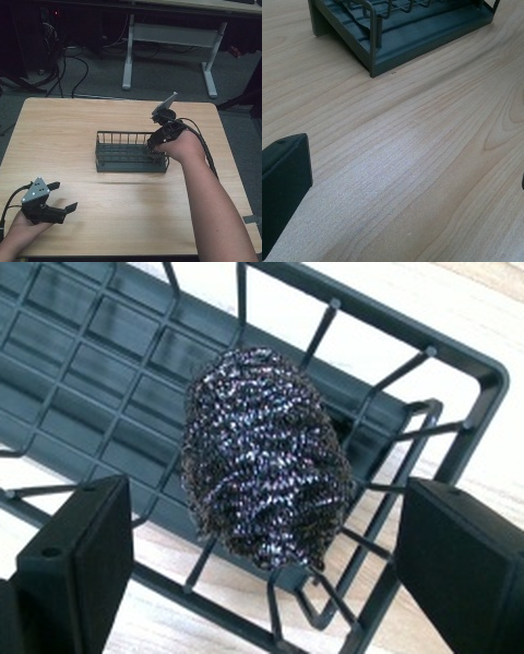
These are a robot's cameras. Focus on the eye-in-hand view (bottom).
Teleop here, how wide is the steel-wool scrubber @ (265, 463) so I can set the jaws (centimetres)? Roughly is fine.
Close to 5 centimetres.
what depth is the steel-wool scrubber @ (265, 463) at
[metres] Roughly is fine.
I'd estimate 0.12 metres.
